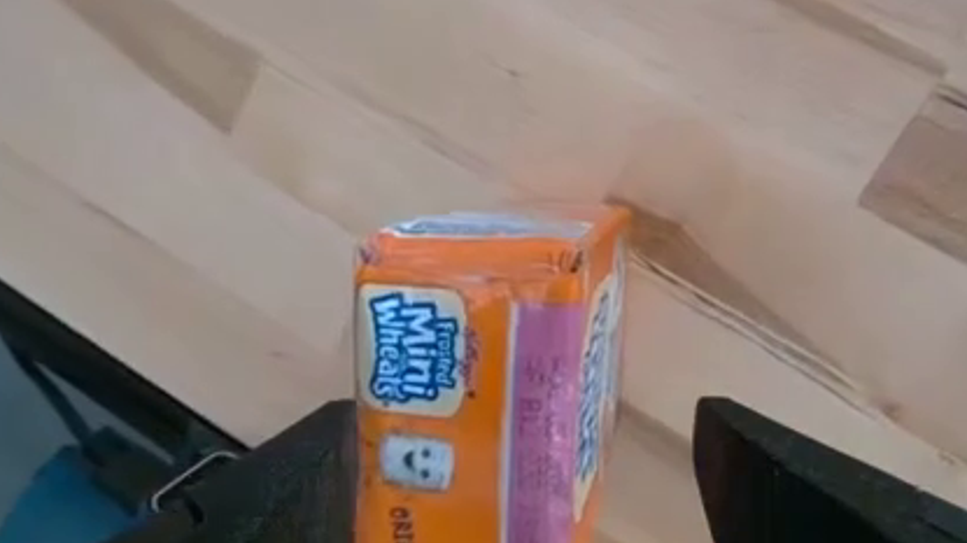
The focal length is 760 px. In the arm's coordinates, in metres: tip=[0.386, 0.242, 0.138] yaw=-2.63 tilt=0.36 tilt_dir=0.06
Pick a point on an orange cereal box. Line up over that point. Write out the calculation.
Orange cereal box: pixel (488, 415)
Spot straight below the gripper: (564, 388)
Gap right in the image: about -0.012 m
Gap up in the image: about -0.006 m
Image right, in the arm's axes = (cos(yaw), sin(yaw)) = (cos(-2.63), sin(-2.63)) = (-0.872, -0.490)
Image up, in the arm's axes = (-sin(yaw), cos(yaw)) = (0.490, -0.872)
Move = gap right * image right + gap up * image up = -0.012 * (-0.872, -0.490) + (-0.006) * (0.490, -0.872) = (0.008, 0.011) m
New position = tip + move = (0.386, 0.242) + (0.008, 0.011) = (0.394, 0.253) m
Distance to move = sqrt(0.008^2 + 0.011^2) = 0.014 m
Lined up to begin with (within 0.02 m)? 0.014 < 0.02, so yes
